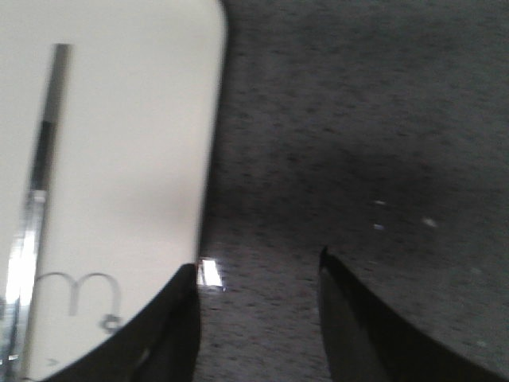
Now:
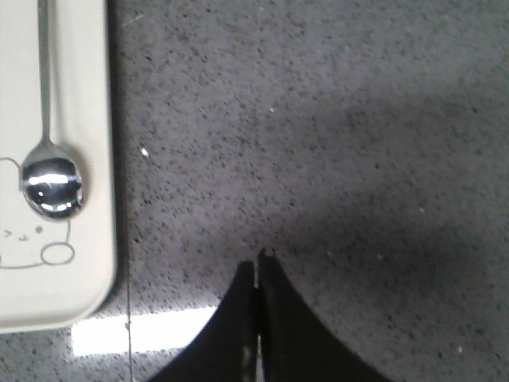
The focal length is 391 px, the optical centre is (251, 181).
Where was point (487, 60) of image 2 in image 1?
out of view
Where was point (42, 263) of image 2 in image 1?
out of view
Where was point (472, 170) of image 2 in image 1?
out of view
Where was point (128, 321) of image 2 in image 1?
out of view
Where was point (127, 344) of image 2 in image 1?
out of view
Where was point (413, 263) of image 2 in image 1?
out of view
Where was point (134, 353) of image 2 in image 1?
out of view
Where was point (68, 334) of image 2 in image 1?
out of view
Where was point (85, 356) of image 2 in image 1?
out of view
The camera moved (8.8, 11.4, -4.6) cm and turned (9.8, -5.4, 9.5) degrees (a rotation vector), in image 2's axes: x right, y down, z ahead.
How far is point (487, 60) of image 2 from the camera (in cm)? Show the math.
Match in image 1: out of view, so can't triangulate
Depth by eye ≈ 24.1 cm
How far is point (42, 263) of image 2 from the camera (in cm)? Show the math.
Match in image 1: out of view, so can't triangulate
Depth by eye ≈ 23.9 cm
